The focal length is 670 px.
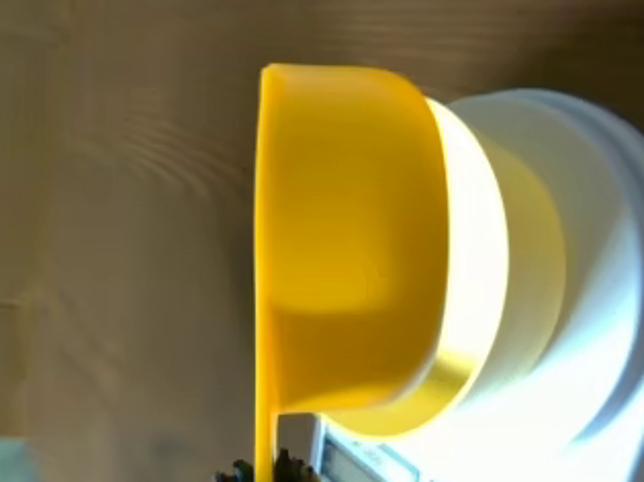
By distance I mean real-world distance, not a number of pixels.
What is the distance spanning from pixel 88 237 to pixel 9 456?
47.4cm

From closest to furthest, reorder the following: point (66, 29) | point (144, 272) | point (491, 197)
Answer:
point (491, 197), point (144, 272), point (66, 29)

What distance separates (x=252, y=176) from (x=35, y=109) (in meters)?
0.564

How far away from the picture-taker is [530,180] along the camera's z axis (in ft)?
0.717

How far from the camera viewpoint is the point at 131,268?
0.624m

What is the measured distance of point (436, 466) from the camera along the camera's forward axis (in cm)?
27.8

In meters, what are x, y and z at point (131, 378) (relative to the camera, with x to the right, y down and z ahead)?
(-0.179, 0.130, 0.603)

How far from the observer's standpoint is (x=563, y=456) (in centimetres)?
23.3

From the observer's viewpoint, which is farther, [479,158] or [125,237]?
[125,237]

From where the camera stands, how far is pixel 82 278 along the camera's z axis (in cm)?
73.7

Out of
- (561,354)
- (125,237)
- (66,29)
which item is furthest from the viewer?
(66,29)

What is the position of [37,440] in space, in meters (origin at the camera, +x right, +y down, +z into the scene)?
(-0.387, 0.271, 0.851)

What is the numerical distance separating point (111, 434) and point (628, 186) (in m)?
0.554

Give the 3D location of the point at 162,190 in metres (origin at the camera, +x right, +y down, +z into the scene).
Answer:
(-0.142, -0.044, 0.581)

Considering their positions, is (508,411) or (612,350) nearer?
(612,350)

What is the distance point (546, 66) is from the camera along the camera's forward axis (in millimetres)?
285

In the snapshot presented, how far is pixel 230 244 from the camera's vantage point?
1.569ft

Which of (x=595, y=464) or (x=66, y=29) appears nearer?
(x=595, y=464)

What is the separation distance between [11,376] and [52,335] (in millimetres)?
194

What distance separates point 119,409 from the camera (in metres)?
0.621

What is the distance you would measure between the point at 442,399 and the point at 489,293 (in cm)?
3.5

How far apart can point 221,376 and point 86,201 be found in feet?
1.229

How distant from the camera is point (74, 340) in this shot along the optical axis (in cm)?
74.9
